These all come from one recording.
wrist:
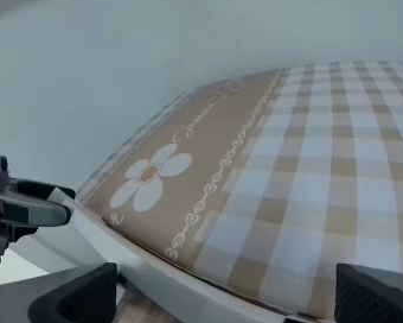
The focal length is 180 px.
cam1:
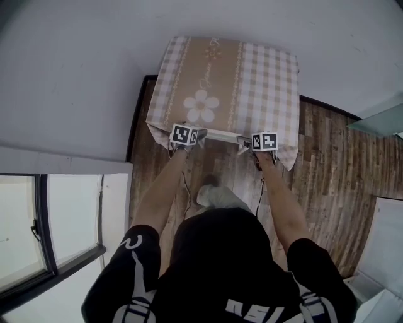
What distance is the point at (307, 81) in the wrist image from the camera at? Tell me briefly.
Somewhere near 15.1 inches.
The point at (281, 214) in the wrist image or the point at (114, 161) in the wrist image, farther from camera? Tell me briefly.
My answer is the point at (114, 161) in the wrist image.
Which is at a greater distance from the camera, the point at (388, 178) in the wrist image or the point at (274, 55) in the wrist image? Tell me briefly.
The point at (274, 55) in the wrist image sits farther back.
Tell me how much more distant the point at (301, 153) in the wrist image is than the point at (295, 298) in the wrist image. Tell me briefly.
The point at (301, 153) in the wrist image is 4.4 inches farther back.
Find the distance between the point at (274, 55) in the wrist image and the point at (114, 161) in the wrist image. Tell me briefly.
It comes to 24.5 inches.
